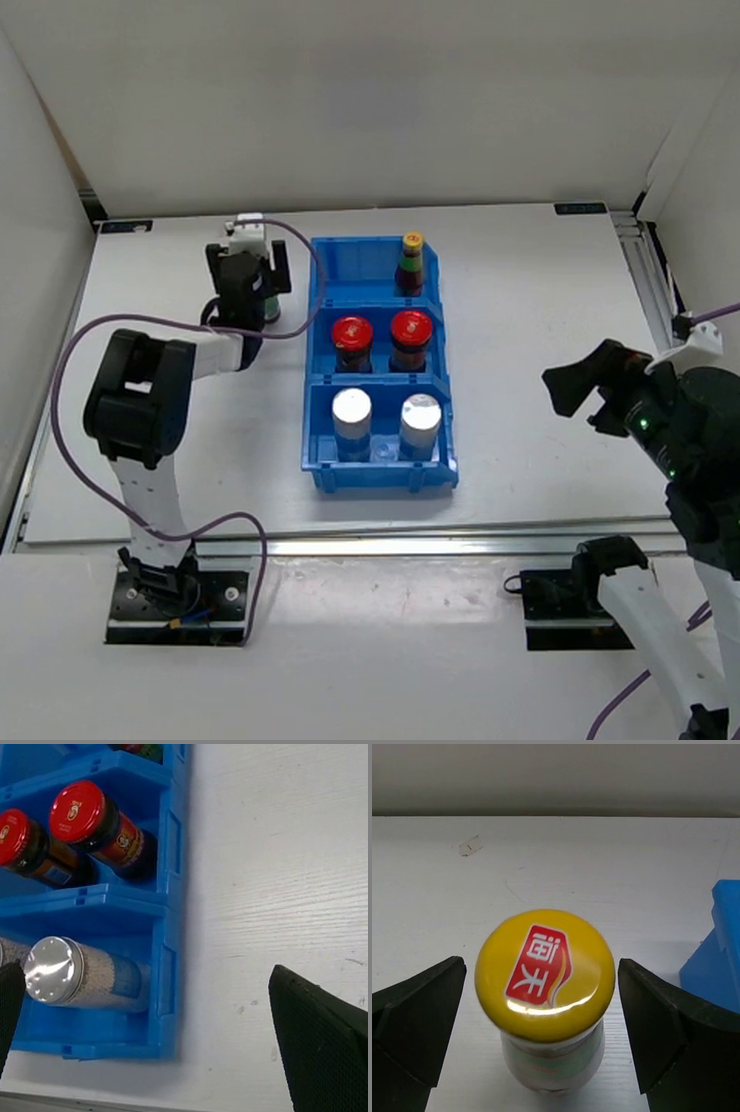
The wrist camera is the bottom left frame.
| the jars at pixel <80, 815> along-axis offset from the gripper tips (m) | 0.256 |
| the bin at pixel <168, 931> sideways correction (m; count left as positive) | -0.011 |
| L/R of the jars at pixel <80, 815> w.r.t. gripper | left |
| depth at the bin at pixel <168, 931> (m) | 0.427 |
